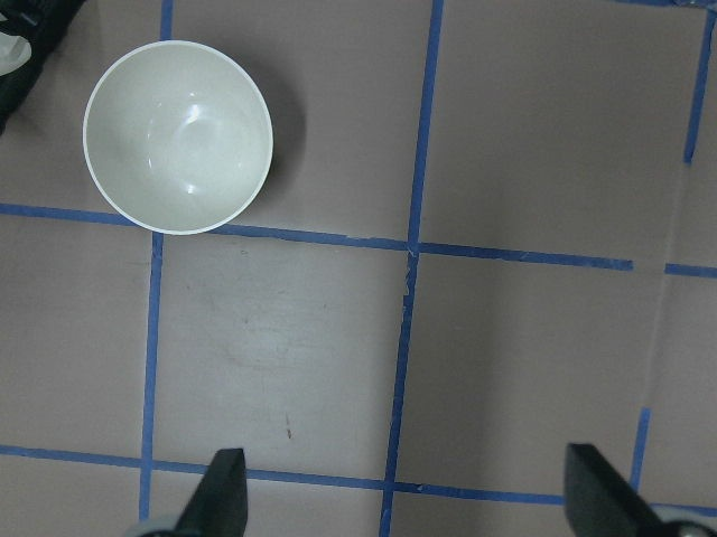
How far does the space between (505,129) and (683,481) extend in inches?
15.45

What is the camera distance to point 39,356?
50.8cm

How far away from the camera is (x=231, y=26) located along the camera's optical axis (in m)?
0.47

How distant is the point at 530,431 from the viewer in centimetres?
51.0

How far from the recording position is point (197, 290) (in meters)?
0.50

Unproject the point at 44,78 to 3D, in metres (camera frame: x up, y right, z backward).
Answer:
(0.176, -0.296, -0.479)

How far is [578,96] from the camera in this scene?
1.547 ft

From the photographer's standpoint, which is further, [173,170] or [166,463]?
[166,463]

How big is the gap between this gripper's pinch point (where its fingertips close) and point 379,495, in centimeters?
39.9

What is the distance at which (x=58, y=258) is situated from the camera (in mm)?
497

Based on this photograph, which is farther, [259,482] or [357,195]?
[259,482]

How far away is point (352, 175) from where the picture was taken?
484 millimetres

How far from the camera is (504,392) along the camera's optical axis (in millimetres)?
506

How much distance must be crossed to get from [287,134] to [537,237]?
25.3 centimetres

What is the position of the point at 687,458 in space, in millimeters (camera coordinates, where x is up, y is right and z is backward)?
(-189, 321, -512)

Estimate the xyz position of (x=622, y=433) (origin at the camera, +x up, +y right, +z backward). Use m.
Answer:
(-0.164, 0.255, -0.510)

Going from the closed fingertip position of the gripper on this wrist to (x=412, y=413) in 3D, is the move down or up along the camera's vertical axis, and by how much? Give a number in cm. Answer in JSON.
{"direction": "down", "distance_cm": 8.5}

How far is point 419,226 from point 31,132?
37.5cm

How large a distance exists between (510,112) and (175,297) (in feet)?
1.18

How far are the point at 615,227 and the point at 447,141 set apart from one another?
0.582 feet

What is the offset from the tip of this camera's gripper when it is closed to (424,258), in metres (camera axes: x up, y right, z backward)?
(0.067, 0.046, -0.331)

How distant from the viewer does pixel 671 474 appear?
0.51 meters

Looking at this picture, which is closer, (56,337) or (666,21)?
(666,21)

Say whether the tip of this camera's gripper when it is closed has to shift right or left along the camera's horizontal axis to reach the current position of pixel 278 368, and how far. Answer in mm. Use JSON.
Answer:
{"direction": "left", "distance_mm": 95}

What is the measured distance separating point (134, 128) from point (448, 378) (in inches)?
14.89
